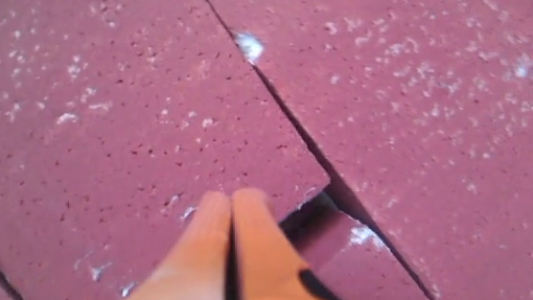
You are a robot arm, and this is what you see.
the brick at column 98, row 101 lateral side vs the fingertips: left
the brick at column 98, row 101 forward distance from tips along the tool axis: 0.066 m
